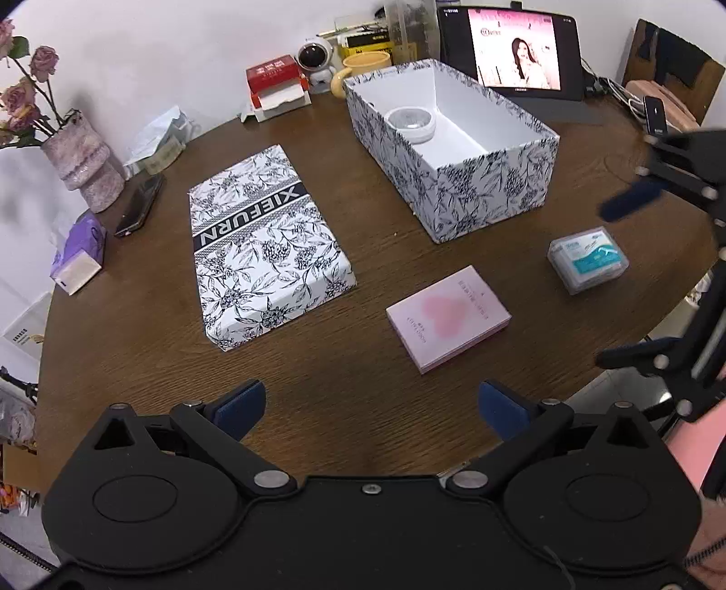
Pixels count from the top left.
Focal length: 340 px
**Question:** which one is more distant point (170, 255) or the pink heart-printed card box located at (447, 316)
Use a full sentence.
**Answer:** For point (170, 255) versus the pink heart-printed card box located at (447, 316), the deeper object is point (170, 255).

**Question:** Which has more distance from the camera: the blue label located at (588, 259) or the dark phone located at (139, 207)? Use a full sentence.
**Answer:** From the camera's viewpoint, the farther of the dark phone located at (139, 207) and the blue label located at (588, 259) is the dark phone.

**Question:** How far does the camera sit from the red box located at (273, 80)? (in centimeters) Use a full sentence.
**Answer:** The red box located at (273, 80) has a depth from the camera of 54.4 centimeters.

**Question:** Determine whether the yellow mug located at (363, 66) is positioned farther from the camera than the round white container located at (412, 121).
**Answer:** yep

**Question:** 80 centimeters — is the round wooden table located at (136, 327) closer than that to the camera?
**Answer:** yep

**Question:** How long would a straight line from the round white container located at (412, 121) to the dark phone located at (139, 207) be? (in centimeters) Use a full sentence.
**Answer:** As the crow flies, the round white container located at (412, 121) to the dark phone located at (139, 207) is 50.3 centimeters.

